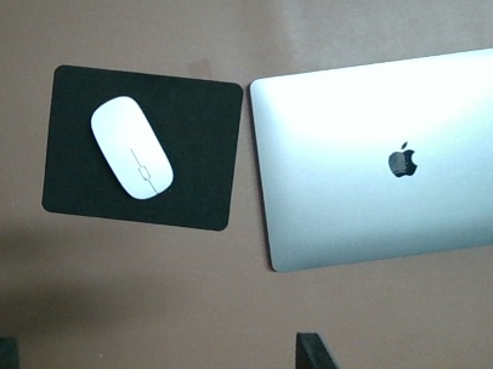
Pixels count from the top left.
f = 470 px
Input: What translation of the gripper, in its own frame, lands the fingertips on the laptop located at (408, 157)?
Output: 9.7 in right, then 1.7 in up, then 13.6 in forward
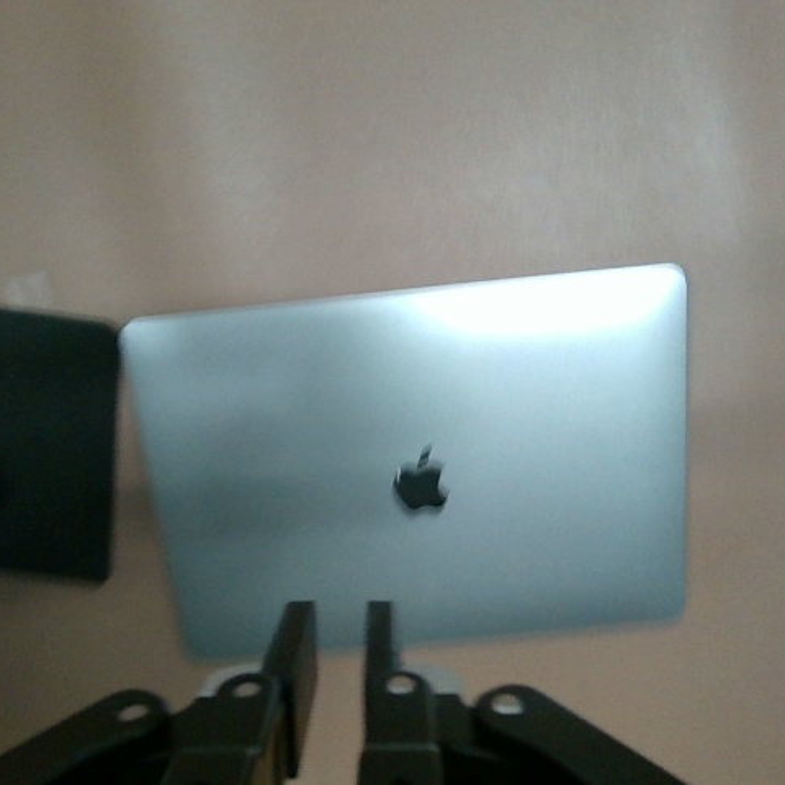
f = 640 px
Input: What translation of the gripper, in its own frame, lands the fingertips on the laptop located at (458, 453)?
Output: 2.1 in right, then 0.6 in up, then 7.6 in forward
